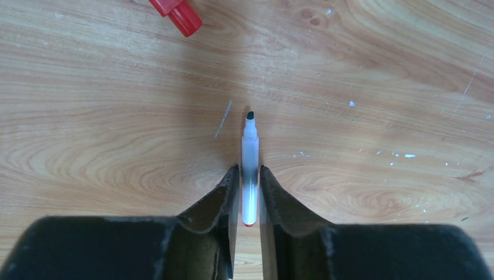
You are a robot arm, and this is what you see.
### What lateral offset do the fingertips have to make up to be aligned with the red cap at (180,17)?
left by 2.5 cm

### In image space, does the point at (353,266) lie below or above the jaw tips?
below

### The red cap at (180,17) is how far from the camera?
9.2 cm

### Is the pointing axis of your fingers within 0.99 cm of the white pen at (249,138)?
no

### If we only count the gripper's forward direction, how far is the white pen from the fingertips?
0.5 cm

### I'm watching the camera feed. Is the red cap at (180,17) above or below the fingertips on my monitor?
above

